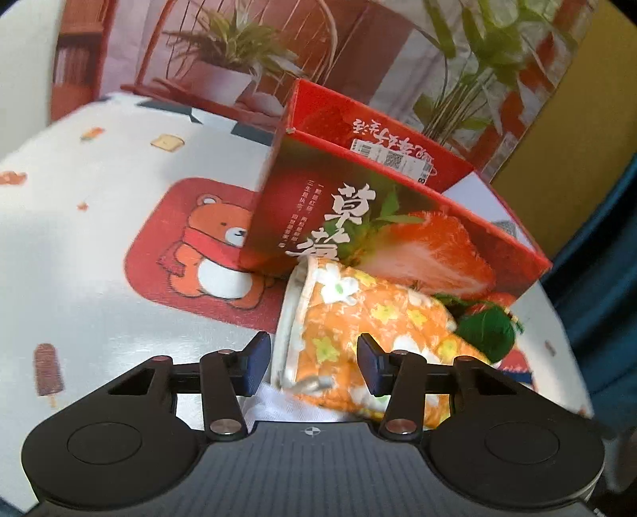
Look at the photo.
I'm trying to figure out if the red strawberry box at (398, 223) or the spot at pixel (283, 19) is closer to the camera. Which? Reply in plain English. Between the red strawberry box at (398, 223) and the spot at pixel (283, 19), the one more in the foreground is the red strawberry box at (398, 223).
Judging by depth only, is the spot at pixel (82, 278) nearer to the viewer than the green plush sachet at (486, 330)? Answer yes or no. Yes
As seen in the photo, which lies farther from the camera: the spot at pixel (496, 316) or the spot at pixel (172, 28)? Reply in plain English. Between the spot at pixel (496, 316) and the spot at pixel (172, 28), the more distant from the lens is the spot at pixel (172, 28).
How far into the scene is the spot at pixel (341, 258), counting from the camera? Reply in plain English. The spot at pixel (341, 258) is at a depth of 23.9 cm.
